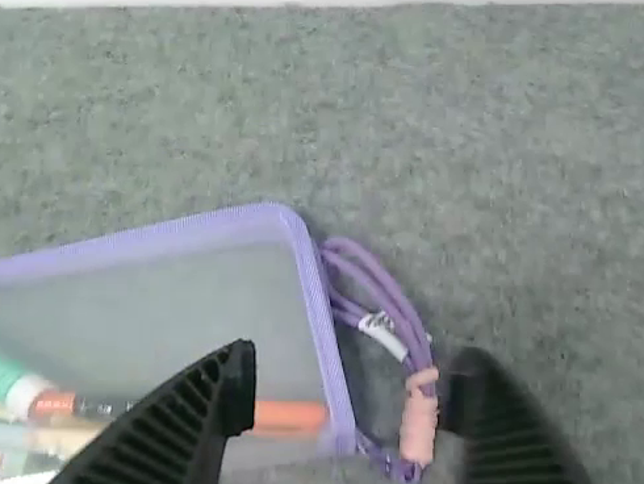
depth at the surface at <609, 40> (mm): 374
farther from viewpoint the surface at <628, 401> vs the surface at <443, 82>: surface at <443, 82>
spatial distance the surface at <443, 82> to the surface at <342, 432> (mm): 214
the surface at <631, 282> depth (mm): 307
